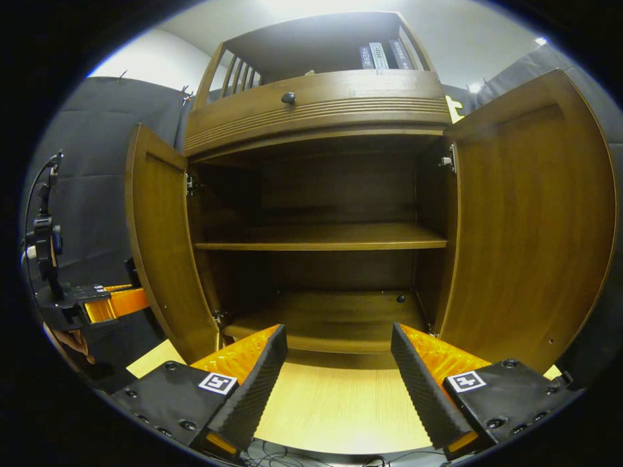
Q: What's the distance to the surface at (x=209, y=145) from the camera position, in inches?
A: 15.0
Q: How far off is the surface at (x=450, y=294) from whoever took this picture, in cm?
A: 30.4
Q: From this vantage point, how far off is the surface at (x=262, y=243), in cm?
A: 42.9
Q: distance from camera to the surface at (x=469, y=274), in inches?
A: 9.7
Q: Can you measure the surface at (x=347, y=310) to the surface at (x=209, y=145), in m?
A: 0.638
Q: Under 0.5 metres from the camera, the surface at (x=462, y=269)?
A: yes
